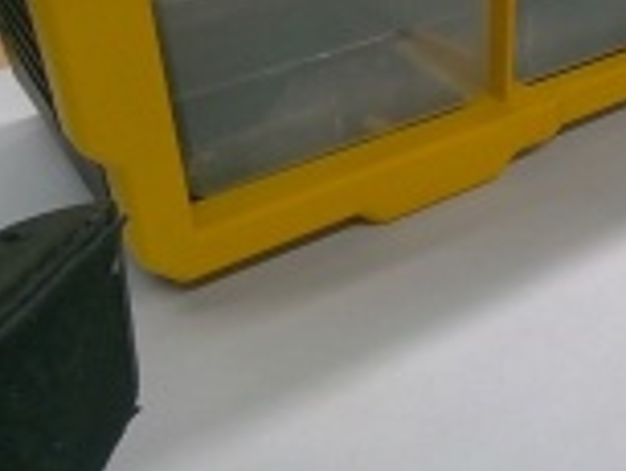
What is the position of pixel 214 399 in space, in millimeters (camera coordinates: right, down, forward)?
(-24, 43, 243)

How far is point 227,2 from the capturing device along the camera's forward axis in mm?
247

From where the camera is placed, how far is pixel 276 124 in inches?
10.89

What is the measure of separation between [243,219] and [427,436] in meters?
0.086

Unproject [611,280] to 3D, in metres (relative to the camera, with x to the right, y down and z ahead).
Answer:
(0.092, 0.014, 0.264)

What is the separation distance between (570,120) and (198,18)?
154mm

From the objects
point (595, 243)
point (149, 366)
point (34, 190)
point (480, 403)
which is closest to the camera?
point (480, 403)

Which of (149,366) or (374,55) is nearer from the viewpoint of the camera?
(149,366)

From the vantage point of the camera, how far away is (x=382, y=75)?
0.287 metres

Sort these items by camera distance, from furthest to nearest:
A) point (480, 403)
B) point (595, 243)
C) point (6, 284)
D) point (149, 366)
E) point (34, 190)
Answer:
point (34, 190) > point (595, 243) > point (149, 366) > point (480, 403) > point (6, 284)

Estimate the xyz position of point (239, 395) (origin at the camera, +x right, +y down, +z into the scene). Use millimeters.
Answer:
(-18, 42, 244)

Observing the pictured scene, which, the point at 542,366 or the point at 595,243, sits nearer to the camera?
the point at 542,366

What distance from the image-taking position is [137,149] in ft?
0.790

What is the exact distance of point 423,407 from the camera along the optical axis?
0.763 feet

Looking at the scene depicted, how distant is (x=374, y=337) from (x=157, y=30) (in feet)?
0.334

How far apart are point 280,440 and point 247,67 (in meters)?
0.106

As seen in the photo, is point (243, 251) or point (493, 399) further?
point (243, 251)

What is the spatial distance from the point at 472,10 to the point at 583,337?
0.377 feet

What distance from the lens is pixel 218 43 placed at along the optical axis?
253mm

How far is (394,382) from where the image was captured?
9.48 inches

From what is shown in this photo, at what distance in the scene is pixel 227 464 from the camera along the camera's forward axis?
225mm

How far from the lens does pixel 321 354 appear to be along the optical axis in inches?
9.94

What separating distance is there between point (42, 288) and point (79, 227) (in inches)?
0.40
